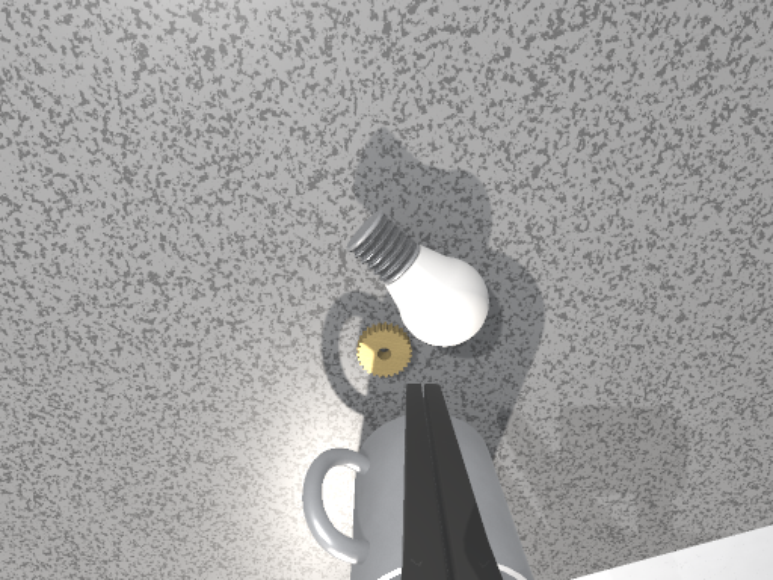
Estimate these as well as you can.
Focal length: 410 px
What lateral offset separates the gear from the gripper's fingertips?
1.1 centimetres to the left
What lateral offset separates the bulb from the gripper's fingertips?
0.5 centimetres to the right
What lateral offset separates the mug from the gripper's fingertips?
1.1 centimetres to the left
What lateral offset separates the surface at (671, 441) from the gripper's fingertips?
18.0 centimetres to the right
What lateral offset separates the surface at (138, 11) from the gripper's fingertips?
11.9 centimetres to the left
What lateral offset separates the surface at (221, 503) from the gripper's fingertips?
12.7 centimetres to the left
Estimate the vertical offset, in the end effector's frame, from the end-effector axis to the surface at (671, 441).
12.8 centimetres down
